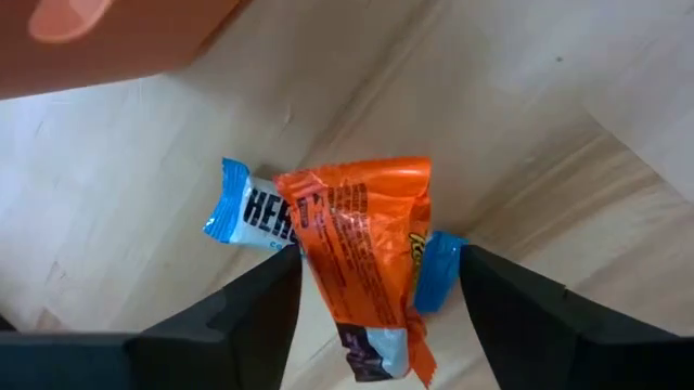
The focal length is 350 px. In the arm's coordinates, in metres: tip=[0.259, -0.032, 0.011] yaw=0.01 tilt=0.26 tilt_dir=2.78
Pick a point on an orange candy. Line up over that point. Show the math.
Orange candy: at (363, 255)
Going straight down, the gripper lands at: (382, 259)
Offset right in the picture ≈ -0.003 m
Offset up in the picture ≈ 0.007 m
Picture right, in the arm's axes = (cos(yaw), sin(yaw)) = (cos(0.01), sin(0.01)) = (1.000, 0.010)
Picture up, in the arm's axes = (-sin(yaw), cos(yaw)) = (-0.010, 1.000)
Move = offset right * picture right + offset up * picture up = -0.003 * (1.000, 0.010) + 0.007 * (-0.010, 1.000) = (-0.003, 0.007) m
New position = tip + move = (0.259, -0.032) + (-0.003, 0.007) = (0.256, -0.025) m
Distance to move = sqrt((-0.003)^2 + 0.007^2) = 0.008 m
Lined up already (within 0.02 m)? 0.008 < 0.02, so yes
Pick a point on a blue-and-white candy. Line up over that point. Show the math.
Blue-and-white candy: at (248, 211)
Going straight down, the gripper lands at: (382, 259)
Offset right in the picture ≈ -0.051 m
Offset up in the picture ≈ 0.009 m
Picture right, in the arm's axes = (cos(yaw), sin(yaw)) = (cos(0.01), sin(0.01)) = (1.000, 0.010)
Picture up, in the arm's axes = (-sin(yaw), cos(yaw)) = (-0.010, 1.000)
Move = offset right * picture right + offset up * picture up = -0.051 * (1.000, 0.010) + 0.009 * (-0.010, 1.000) = (-0.051, 0.008) m
New position = tip + move = (0.259, -0.032) + (-0.051, 0.008) = (0.208, -0.024) m
Distance to move = sqrt((-0.051)^2 + 0.008^2) = 0.052 m
Lined up already (within 0.02 m)? 0.052 >= 0.02, so no
